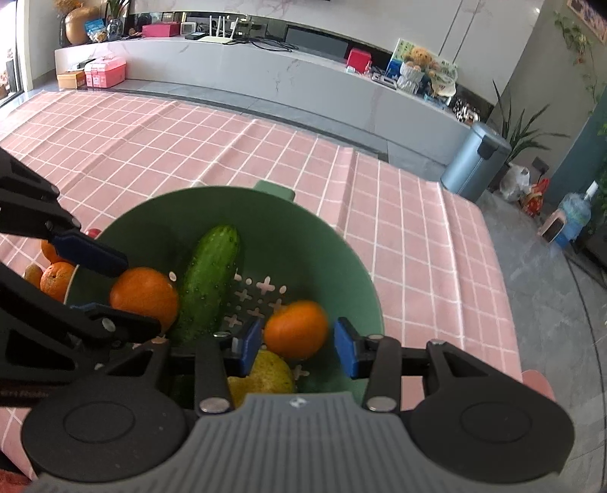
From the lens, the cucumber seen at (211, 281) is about 0.19 m away.
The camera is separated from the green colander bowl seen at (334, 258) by 0.20 m.
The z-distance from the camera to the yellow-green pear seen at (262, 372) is 0.15 m.
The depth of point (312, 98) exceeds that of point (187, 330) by 1.25 m.
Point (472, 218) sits 0.43 m from the camera.
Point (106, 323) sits 0.10 m from the camera.
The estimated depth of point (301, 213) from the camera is 0.21 m.
